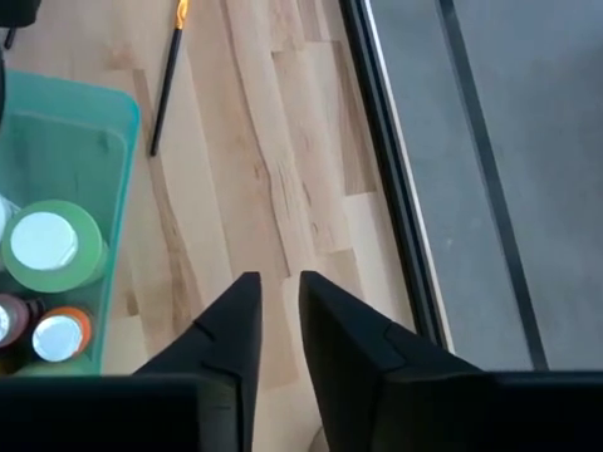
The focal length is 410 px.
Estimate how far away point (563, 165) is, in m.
1.746
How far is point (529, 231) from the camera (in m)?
1.637
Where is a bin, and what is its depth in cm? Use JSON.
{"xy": [58, 157], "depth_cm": 35.1}
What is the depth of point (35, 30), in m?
0.360
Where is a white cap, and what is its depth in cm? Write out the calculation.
Location: (44, 242)
Opposite edges: (43, 212), (43, 270)
Apparent size = 270 - 212 = 58 px
Actual size ≈ 2.9 cm
Depth = focal length · actual size / apparent size = 410 · 2.9 / 58 = 20.5 cm
